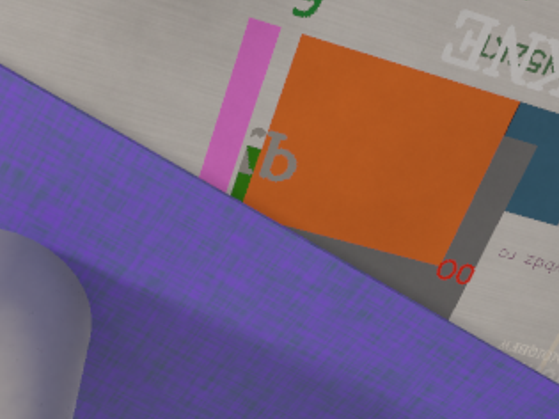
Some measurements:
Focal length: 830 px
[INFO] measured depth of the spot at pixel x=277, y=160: 302 mm
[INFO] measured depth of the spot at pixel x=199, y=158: 300 mm
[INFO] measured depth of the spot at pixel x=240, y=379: 343 mm
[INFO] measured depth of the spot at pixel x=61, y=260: 311 mm
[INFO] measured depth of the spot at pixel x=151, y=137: 295 mm
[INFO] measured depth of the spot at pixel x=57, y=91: 284 mm
